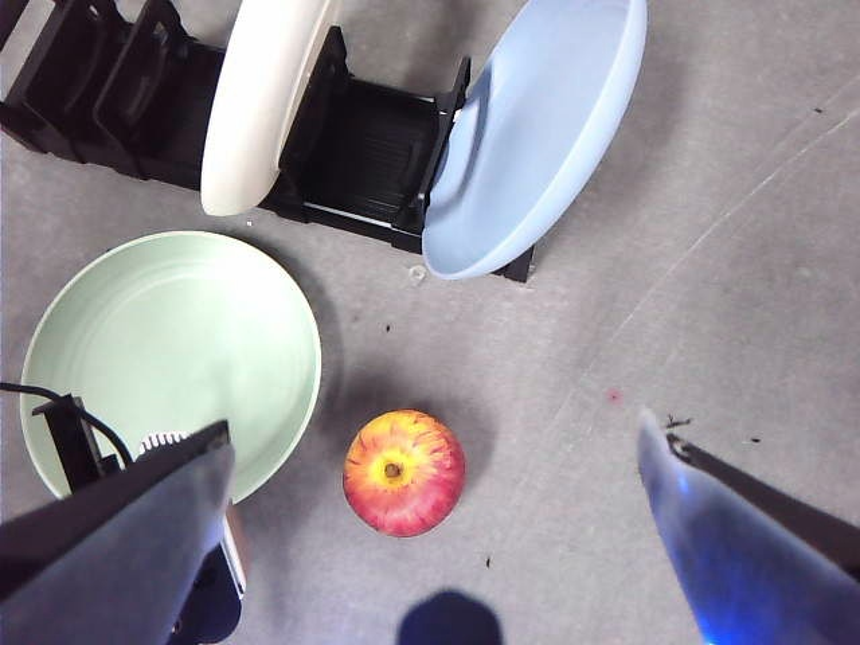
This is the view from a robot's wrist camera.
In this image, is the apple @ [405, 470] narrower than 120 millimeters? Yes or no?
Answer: Yes
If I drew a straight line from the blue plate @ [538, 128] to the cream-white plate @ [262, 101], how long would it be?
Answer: 165 millimeters
